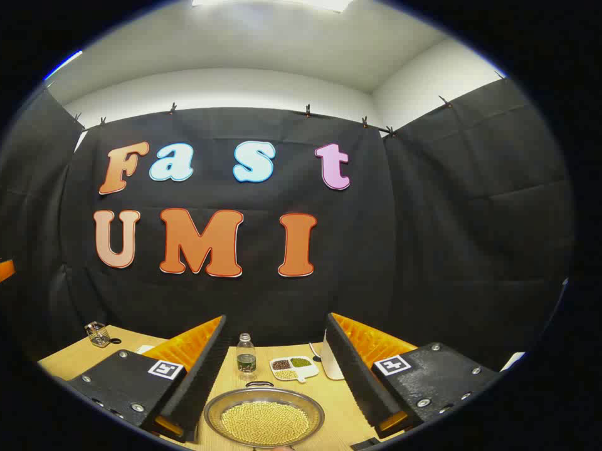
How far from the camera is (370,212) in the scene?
39.19 inches

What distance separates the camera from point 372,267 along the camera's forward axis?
945 millimetres

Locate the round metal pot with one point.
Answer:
(264, 416)

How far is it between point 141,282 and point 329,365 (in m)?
0.829

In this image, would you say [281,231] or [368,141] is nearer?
[281,231]

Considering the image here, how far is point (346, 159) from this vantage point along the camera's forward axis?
1018 millimetres

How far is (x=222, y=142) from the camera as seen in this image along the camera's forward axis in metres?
0.849

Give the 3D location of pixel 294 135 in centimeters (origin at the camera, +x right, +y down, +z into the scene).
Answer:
(-2.0, -53.6, 95.8)

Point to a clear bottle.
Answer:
(246,356)

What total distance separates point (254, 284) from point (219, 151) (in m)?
0.708

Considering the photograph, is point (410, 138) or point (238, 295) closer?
point (238, 295)

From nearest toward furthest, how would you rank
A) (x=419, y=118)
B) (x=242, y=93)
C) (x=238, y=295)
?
(x=238, y=295)
(x=419, y=118)
(x=242, y=93)

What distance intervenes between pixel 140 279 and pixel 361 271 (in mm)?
1031

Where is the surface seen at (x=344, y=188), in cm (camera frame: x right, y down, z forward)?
(22.3, -20.8, 98.0)

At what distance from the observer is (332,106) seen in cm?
152.5

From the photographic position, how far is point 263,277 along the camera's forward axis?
2.624ft

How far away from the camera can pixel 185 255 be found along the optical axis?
2.315 feet

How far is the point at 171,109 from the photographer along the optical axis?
0.810 metres

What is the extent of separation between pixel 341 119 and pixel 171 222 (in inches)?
45.59
